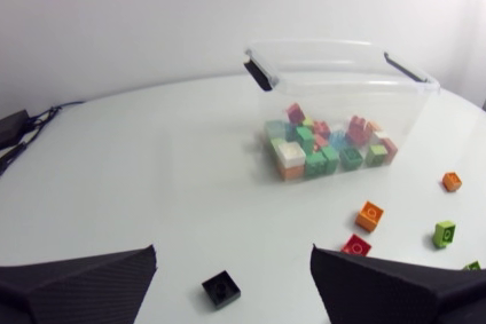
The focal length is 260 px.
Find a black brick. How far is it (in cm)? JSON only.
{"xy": [221, 290], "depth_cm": 27.4}
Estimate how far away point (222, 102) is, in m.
0.585
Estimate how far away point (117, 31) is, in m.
0.548
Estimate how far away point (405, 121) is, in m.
0.336
